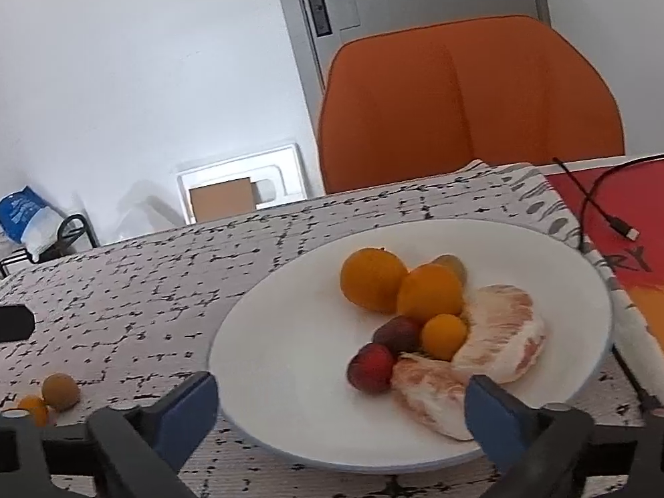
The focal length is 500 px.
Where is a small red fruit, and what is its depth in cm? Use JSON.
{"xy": [370, 367], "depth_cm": 23.5}
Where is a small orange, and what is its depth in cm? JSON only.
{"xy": [370, 277], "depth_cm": 28.3}
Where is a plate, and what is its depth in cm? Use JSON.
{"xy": [281, 349], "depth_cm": 27.7}
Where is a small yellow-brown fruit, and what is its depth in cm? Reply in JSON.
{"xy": [62, 394], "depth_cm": 28.6}
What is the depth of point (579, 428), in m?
0.081
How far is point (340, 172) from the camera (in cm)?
69.0
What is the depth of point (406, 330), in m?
0.253
